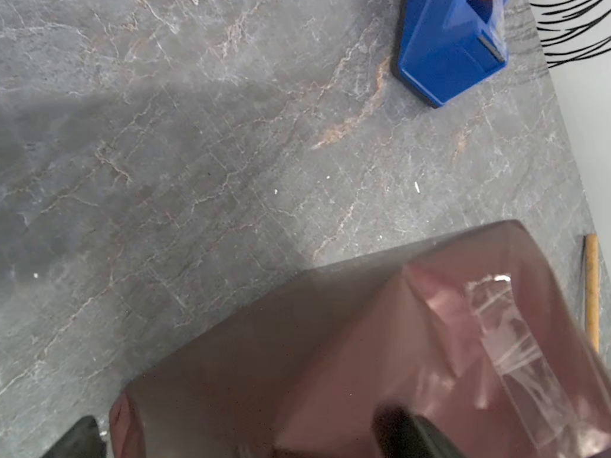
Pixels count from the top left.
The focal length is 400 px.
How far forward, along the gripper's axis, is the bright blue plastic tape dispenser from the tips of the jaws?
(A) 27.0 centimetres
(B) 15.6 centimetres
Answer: (A)
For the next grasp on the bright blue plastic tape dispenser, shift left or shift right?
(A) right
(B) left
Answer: (A)
